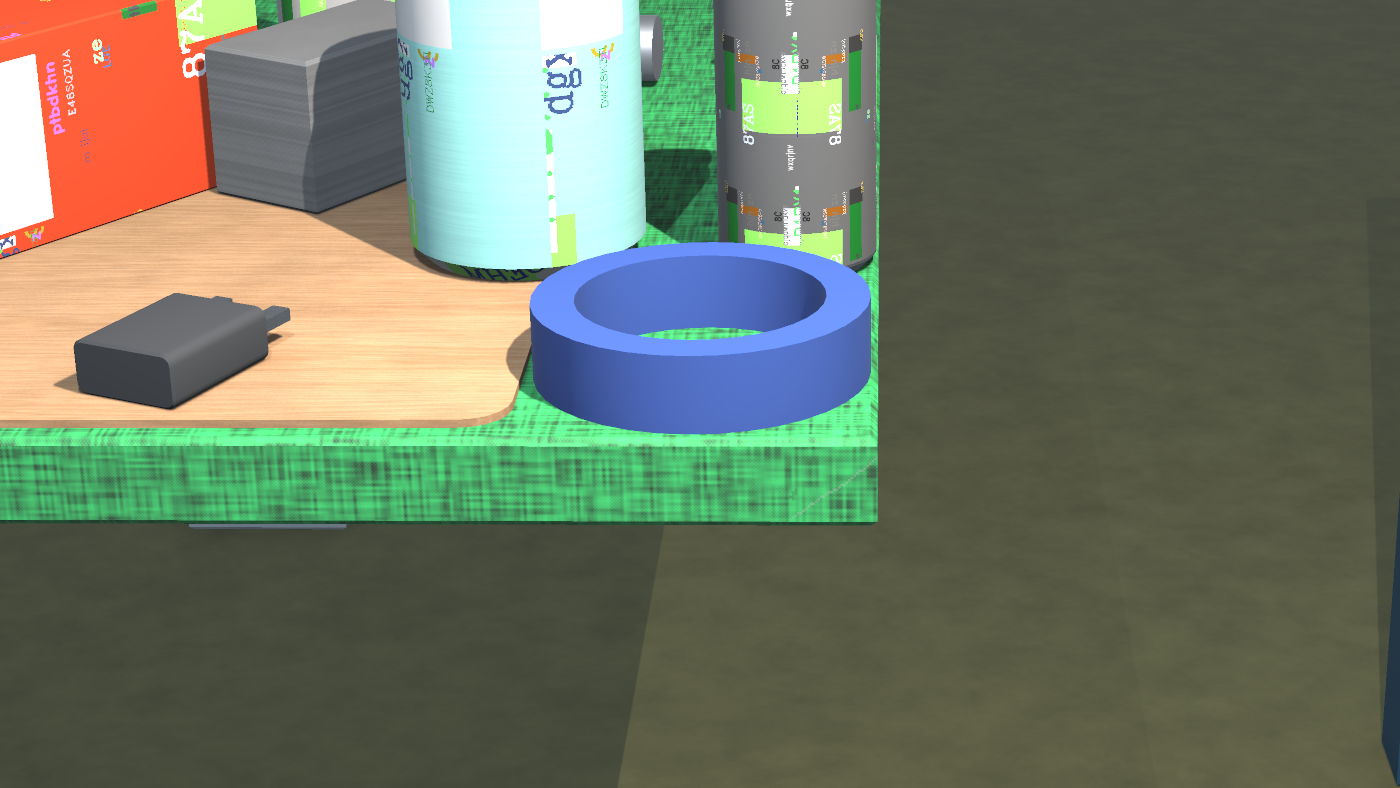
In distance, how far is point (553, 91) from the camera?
35.26 inches

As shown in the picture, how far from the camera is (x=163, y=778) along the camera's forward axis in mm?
2509

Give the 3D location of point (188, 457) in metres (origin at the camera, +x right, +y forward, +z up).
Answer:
(-0.148, 0.809, -0.018)

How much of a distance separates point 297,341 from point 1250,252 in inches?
120.29

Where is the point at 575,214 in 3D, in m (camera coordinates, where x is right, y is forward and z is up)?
(-0.041, 0.913, 0.059)

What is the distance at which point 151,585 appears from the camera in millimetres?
2890

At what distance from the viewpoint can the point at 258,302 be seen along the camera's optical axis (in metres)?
0.909

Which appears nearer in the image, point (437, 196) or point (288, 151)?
point (437, 196)

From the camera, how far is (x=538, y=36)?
888mm

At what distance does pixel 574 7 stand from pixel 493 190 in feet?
0.214

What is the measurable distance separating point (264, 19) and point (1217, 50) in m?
3.708

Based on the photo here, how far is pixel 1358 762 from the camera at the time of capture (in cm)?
248.3

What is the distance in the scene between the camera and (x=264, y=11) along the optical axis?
1297 millimetres

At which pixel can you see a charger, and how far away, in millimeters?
(174, 349), 820 millimeters

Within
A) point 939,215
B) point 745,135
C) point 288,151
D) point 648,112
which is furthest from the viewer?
point 939,215

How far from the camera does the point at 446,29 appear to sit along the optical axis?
89.2cm

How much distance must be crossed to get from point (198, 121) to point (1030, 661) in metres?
1.775

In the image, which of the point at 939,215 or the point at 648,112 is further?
the point at 939,215
